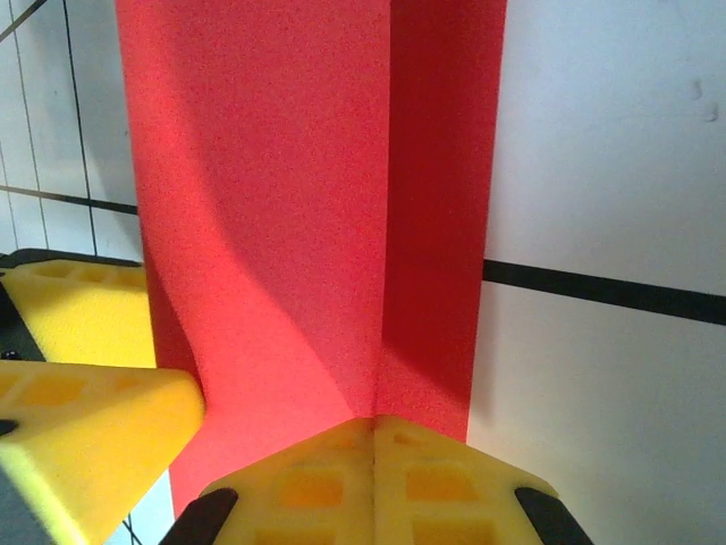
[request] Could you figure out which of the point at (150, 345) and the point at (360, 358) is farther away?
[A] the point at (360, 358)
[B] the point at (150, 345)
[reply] B
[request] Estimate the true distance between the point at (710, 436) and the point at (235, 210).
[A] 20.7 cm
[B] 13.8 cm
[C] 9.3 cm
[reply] C
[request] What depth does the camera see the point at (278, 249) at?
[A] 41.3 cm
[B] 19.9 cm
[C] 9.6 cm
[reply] C
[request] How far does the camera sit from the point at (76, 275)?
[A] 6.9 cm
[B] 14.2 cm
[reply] B
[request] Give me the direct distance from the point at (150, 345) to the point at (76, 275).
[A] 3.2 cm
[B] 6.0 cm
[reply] A
